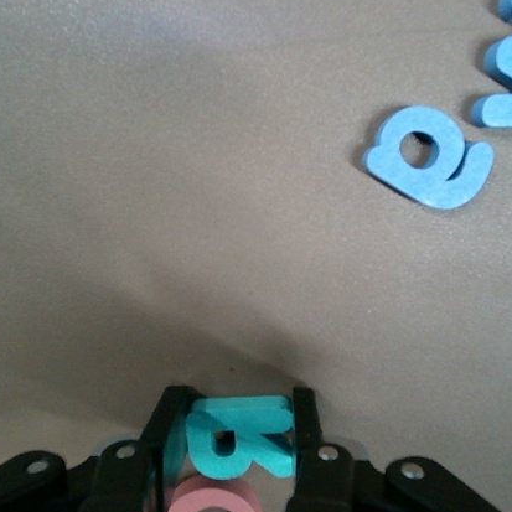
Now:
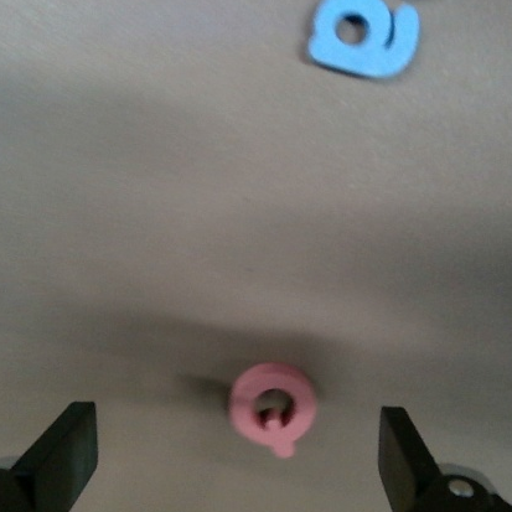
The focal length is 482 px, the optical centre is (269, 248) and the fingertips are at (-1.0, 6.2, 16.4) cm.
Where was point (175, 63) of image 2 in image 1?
[214, 128]
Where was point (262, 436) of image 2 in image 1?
out of view
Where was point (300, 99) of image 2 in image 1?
[339, 204]
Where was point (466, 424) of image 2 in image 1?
out of view
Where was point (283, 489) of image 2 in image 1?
out of view
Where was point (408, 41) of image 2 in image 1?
[475, 179]
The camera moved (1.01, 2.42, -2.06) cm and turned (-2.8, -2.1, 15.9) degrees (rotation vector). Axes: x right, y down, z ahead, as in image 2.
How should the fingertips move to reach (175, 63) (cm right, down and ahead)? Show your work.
In image 1: (214, 128)
Lens distortion: small
Without the rotation = (214, 128) rotated by (2.8, 2.1, -15.9) degrees = (197, 121)
Disparity in y = 121 − 63 = 58 px
Pixels from centre = 121 − 248 = -127 px
Depth = (focal length × move down − pixels from centre × move ahead) / disparity = (482 × 2.42 − (-127) × (-2.06)) / 58 = (1166.44 − 261.62) / 58 = 904.82 / 58 = 15.6 cm
Right of the camera = (x − centre x) × depth / focal length = (175 − 269) × 15.6 / 482 = -3.0 cm
Down from the camera = (y − centre y) × depth / focal length = (63 − 248) × 15.6 / 482 = -6.0 cm
From the fingertips = (right, down, depth) − fingertips = (-3.0, -6.0, 15.6) − (-1.0, 6.2, 16.4) = (-2.0, -12.2, -0.8) cm
Between the fingers? no
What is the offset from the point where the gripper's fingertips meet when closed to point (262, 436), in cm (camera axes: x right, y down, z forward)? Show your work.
In image 1: out of view, so can't triangulate
Estimated depth ≈ 18.5 cm
Right of the camera = (x − centre x) × depth / focal length = (262 − 269) × 18.5 / 482 = -0.3 cm
Down from the camera = (y − centre y) × depth / focal length = (436 − 248) × 18.5 / 482 = 7.2 cm
From the fingertips = (right, down, depth) − fingertips = (-0.3, 7.2, 18.5) − (-1.0, 6.2, 16.4) = (0.7, 1.0, 2.1) cm
Between the fingers? no
